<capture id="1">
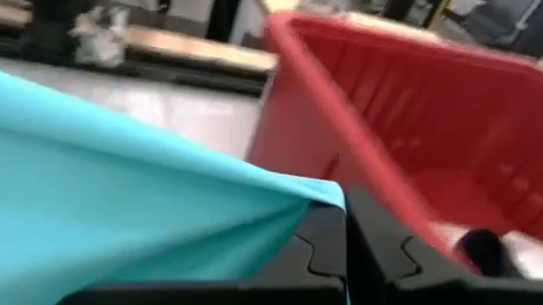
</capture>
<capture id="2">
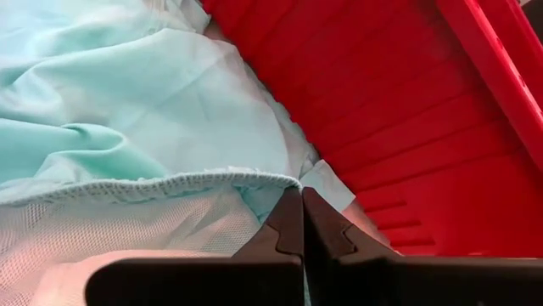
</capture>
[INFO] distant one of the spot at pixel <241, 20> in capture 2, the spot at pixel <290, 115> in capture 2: The spot at pixel <290, 115> in capture 2
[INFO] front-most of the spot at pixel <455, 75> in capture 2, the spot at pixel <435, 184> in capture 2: The spot at pixel <455, 75> in capture 2
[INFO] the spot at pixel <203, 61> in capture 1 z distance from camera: 65 cm
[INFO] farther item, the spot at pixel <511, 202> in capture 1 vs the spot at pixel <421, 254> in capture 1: The spot at pixel <511, 202> in capture 1
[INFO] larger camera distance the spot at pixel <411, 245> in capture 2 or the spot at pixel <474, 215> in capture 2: The spot at pixel <411, 245> in capture 2
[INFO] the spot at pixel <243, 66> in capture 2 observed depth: 32 cm
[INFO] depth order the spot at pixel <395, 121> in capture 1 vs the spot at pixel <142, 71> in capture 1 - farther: The spot at pixel <142, 71> in capture 1
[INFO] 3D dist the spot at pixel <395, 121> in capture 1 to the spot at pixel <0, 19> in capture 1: 53 cm
